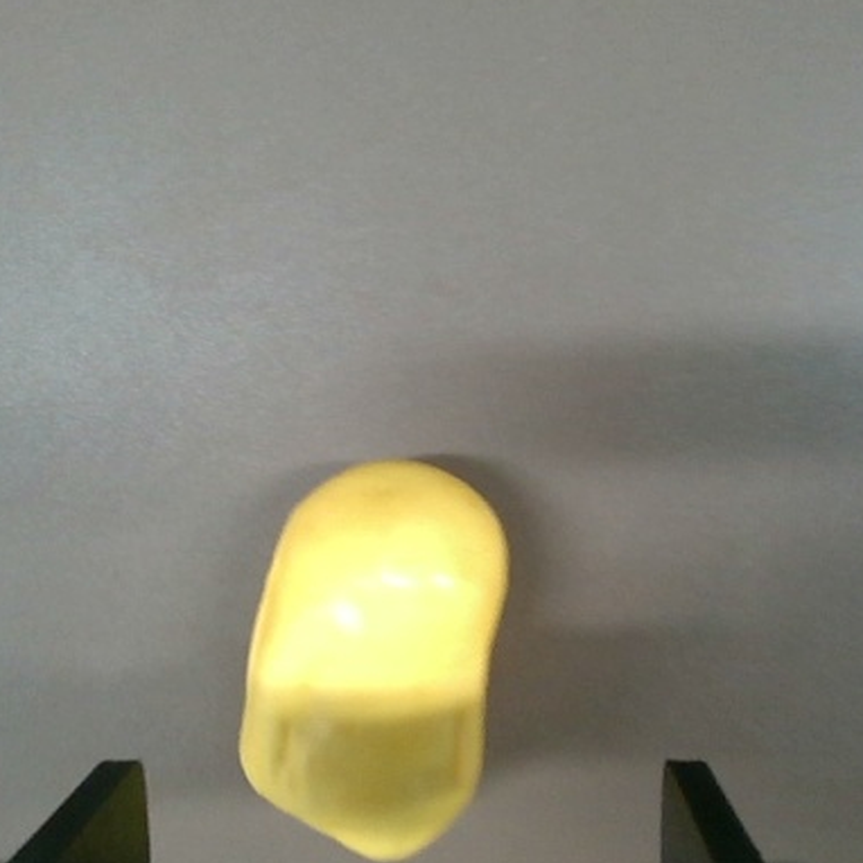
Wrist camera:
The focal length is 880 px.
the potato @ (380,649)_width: 54 mm
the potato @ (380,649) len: 85 mm
